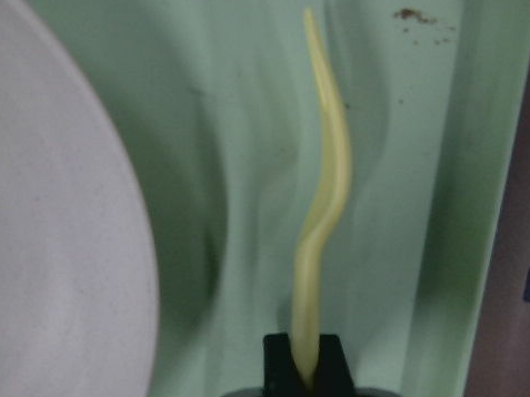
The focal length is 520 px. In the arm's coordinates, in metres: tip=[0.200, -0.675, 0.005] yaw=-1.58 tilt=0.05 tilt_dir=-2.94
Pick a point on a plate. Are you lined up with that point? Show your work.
Plate: pixel (32, 275)
Going straight down, the gripper lands at: (301, 367)
Error right in the picture ≈ -0.080 m
Error up in the picture ≈ 0.031 m
Picture right, in the arm's axes = (cos(yaw), sin(yaw)) = (cos(-1.58), sin(-1.58)) = (-0.009, -1.000)
Picture up, in the arm's axes = (-sin(yaw), cos(yaw)) = (1.000, -0.009)
Move = error right · picture right + error up · picture up = -0.080 · (-0.009, -1.000) + 0.031 · (1.000, -0.009) = (0.032, 0.080) m
Goal = tip + move = (0.200, -0.675) + (0.032, 0.080) = (0.232, -0.595) m
Length of the move = √(0.032² + 0.080²) = 0.086 m
Lined up (within 0.02 m)? 0.086 ≥ 0.02, so no
